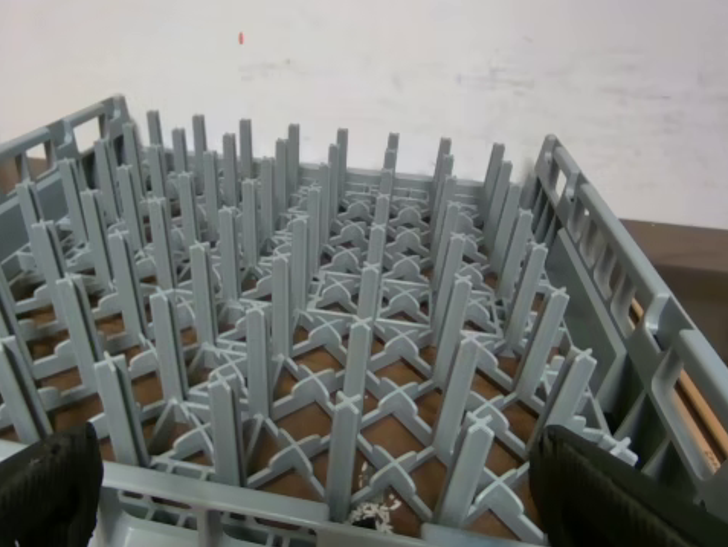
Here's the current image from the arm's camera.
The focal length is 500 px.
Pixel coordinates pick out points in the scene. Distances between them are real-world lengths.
Prompt: dist point <278, 23> to point <214, 200>? Tell me briefly.
Response: About 219 mm, straight-line.

Prompt: Estimate, in the real 3D scene, the distance from point <283, 66> to point <600, 153>. Tell me briefly.
Response: Somewhere around 366 mm.

Prompt: What's the z-distance of point <214, 200> from the camera? Tell me briefly.
Response: 455 mm.

Prompt: Depth reading at point <283, 66>? Tell me briefly.
Response: 549 mm from the camera.

Prompt: what depth is point <600, 153> at
Tell me briefly.
Response: Estimated at 573 mm.

Prompt: Tell me the distance between point <34, 491> and point <585, 329>. Tell me briefly.
Response: Estimated: 350 mm.

Prompt: How far away does point <34, 491> sit from the point where this was shot? Tell me briefly.
Response: Close to 69 mm.

